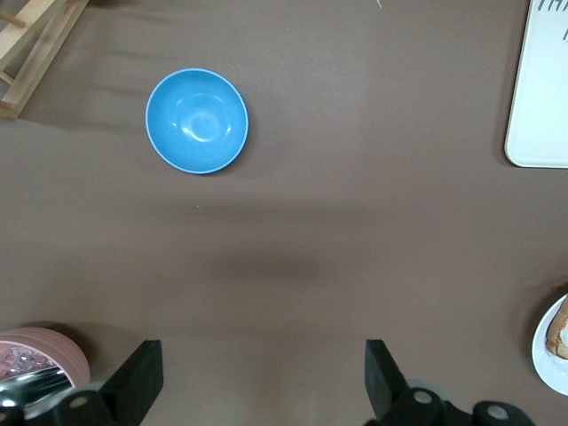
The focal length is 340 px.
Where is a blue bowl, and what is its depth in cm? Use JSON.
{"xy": [196, 121], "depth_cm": 49.3}
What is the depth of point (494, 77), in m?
0.500
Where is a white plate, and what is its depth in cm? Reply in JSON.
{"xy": [549, 354], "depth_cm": 59.1}
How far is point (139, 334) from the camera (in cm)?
57.6
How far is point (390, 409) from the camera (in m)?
0.101
